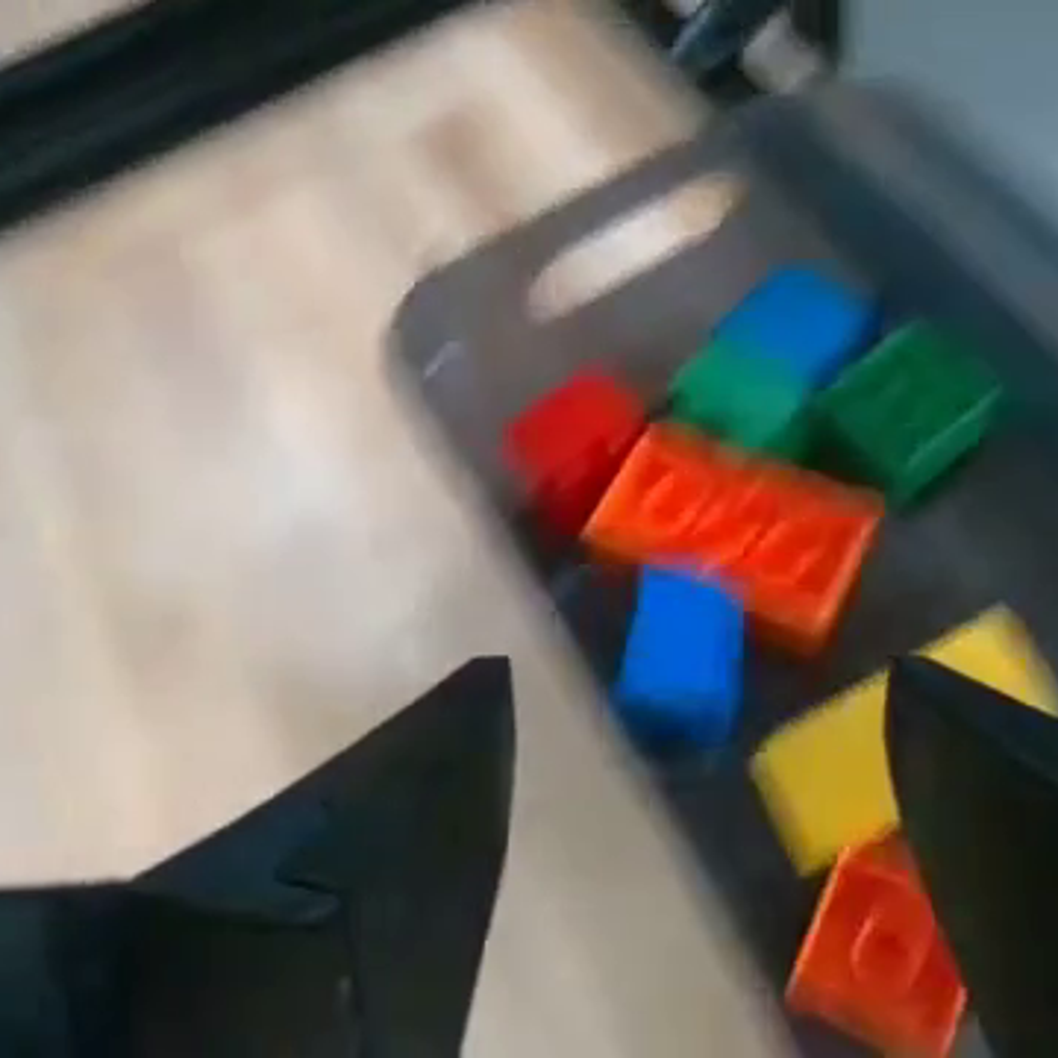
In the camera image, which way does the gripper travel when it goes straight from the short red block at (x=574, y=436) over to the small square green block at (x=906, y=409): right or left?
right

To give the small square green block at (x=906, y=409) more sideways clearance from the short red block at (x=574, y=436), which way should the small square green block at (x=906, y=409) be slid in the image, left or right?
right

